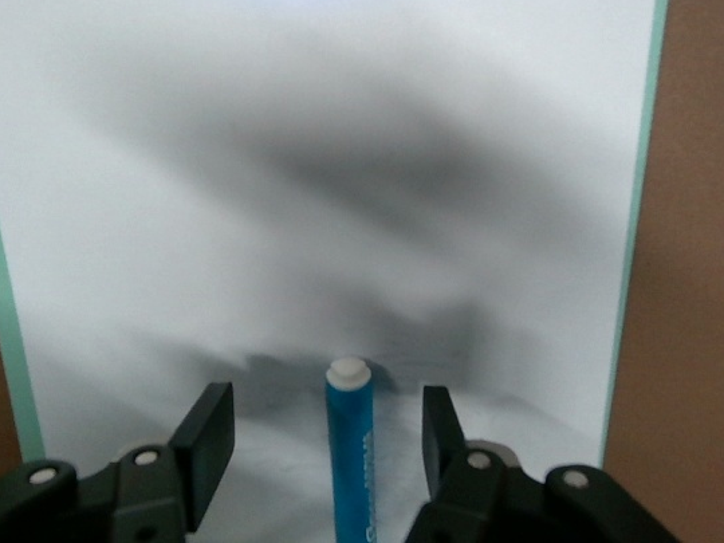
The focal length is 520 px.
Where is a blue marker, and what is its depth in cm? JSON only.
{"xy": [349, 376], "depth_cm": 17.7}
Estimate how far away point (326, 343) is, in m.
0.182
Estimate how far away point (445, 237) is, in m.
0.169
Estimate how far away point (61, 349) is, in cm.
18.9
